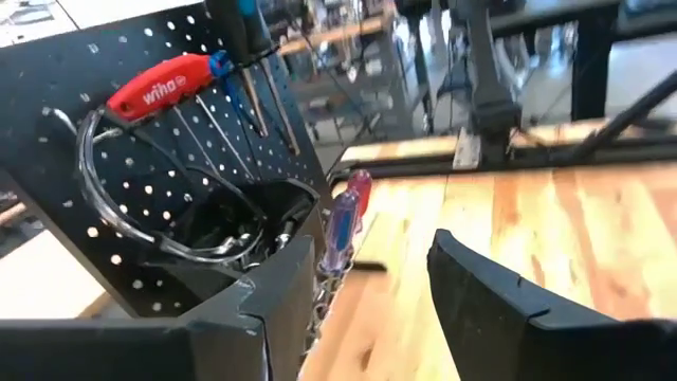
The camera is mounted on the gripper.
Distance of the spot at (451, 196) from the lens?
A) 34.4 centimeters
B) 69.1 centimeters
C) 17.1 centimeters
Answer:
B
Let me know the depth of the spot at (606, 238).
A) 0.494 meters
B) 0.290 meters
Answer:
A
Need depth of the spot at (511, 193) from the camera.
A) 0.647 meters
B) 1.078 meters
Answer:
A
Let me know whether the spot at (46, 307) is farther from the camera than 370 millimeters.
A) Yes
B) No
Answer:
A
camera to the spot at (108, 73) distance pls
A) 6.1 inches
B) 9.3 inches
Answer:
B
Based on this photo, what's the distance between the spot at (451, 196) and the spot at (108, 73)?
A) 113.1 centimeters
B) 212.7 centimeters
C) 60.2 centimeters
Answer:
C
